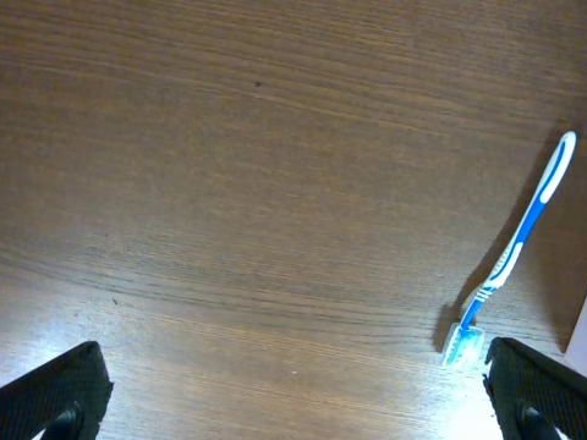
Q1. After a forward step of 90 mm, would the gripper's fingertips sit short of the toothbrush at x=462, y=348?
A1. Yep

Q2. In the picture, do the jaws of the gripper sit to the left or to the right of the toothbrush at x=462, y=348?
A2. Left

